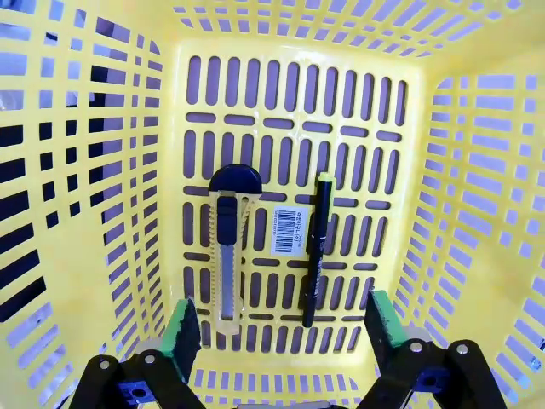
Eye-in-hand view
**Question:** Which one is closer up, the spot at (513, 110) or the spot at (420, 325)?
**Answer:** spot at (513, 110)

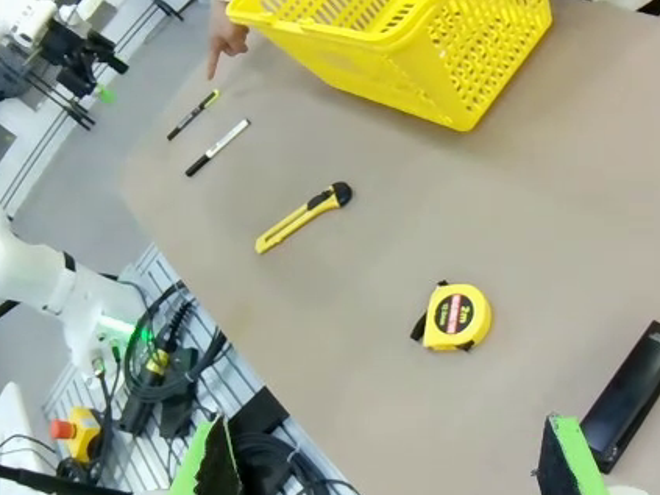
**Question:** Which one is closer up, the spot at (398, 66) or the stapler at (631, 394)?
**Answer:** stapler at (631, 394)

